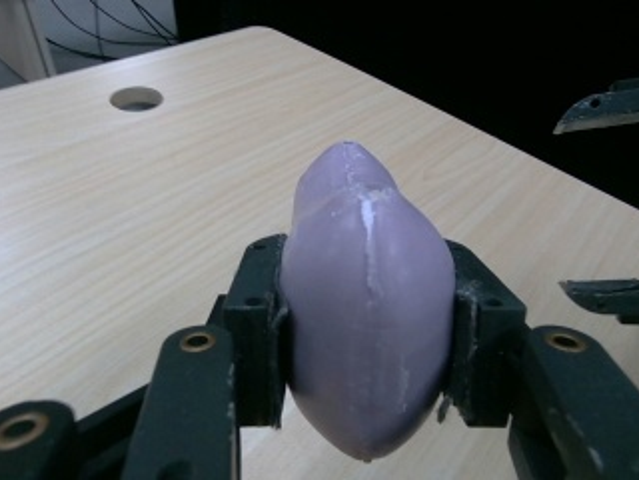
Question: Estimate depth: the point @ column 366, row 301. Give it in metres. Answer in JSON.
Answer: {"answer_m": 0.071}

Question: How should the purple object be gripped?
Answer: Gently, by both sides

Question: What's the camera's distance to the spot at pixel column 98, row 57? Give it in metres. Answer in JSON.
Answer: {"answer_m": 1.995}

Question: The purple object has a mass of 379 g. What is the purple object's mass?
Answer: The purple object's mass is 379 g.

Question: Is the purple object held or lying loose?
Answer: Held in the gripper

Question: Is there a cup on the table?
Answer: No, there is no cup on the table.

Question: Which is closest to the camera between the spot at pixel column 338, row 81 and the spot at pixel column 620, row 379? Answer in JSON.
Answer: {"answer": "spot at pixel column 620, row 379"}

